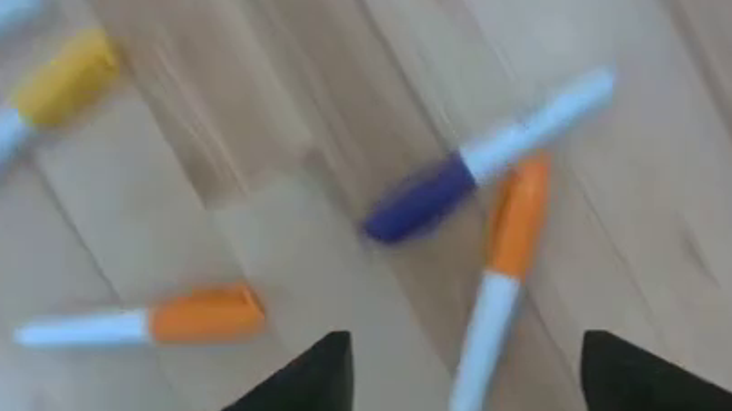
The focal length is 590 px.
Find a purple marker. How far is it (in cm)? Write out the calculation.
Pixel: (446, 183)
Opposite edges: (373, 236), (610, 69)
Apparent span = √((610 − 373)² + (236 − 69)²) = 290 px
True span ≈ 8.9 cm
Depth = focal length × true span ÷ apparent span = 590 × 8.9 ÷ 290 = 18.1 cm
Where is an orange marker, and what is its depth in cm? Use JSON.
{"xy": [499, 283], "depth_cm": 17.9}
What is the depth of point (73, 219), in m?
0.198
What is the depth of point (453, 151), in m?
0.185
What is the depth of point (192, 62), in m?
0.189
